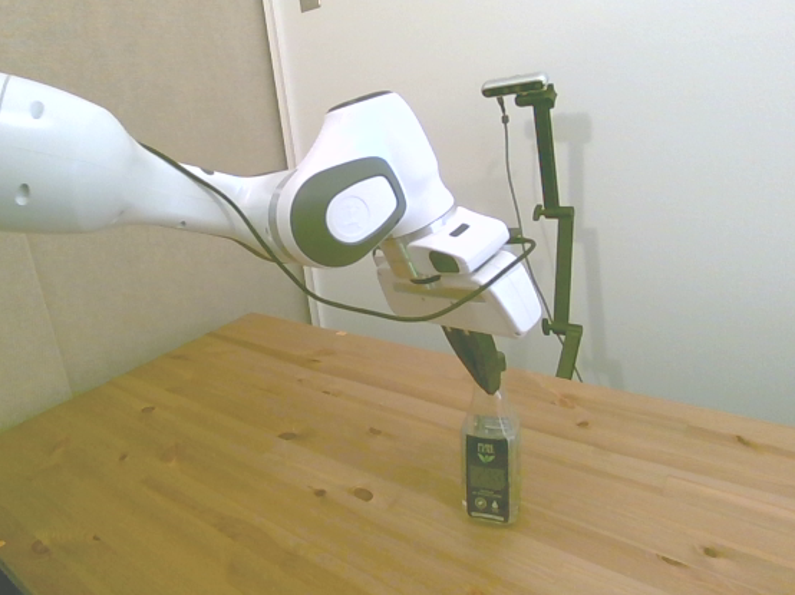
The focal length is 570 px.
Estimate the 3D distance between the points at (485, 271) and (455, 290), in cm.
6.4
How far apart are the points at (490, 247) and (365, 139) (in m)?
0.146
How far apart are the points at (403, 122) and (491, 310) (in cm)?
19.2
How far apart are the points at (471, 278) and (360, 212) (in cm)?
12.1
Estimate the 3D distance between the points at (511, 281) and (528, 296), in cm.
2.3
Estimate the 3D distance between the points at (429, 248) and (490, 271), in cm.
5.8
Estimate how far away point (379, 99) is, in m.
0.507
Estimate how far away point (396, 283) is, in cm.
64.7
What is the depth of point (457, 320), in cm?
58.6
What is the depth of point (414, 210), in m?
0.527
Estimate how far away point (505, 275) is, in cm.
50.5
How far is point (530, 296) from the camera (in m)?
0.514
